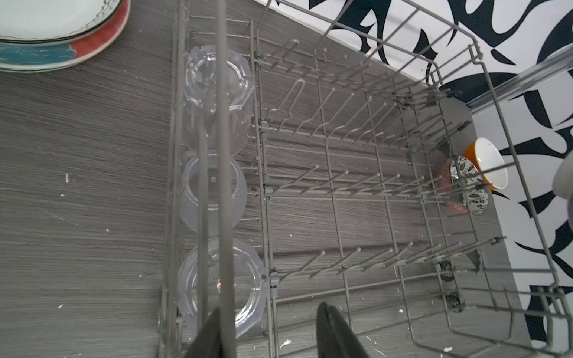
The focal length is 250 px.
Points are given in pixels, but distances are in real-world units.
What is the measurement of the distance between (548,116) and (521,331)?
47.5 cm

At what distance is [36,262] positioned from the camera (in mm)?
221

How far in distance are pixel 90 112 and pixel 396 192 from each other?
494 millimetres

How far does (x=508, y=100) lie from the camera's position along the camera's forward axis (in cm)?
71.5

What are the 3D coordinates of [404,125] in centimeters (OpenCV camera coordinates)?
(26.1, -11.1, 57.4)

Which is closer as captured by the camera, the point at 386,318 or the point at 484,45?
the point at 386,318

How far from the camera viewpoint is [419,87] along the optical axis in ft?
2.17

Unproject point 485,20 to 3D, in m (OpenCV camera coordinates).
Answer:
(0.427, -0.321, 0.568)

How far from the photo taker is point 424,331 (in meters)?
0.42

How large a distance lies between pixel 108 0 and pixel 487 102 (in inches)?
35.61

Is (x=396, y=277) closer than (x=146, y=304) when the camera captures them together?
No

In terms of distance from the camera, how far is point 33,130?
24.8 centimetres

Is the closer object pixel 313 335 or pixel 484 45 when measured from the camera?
pixel 313 335

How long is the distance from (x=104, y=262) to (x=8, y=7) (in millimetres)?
273

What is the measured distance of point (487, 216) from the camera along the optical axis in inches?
24.66

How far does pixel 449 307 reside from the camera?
0.46 metres

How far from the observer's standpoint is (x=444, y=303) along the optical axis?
45.8cm
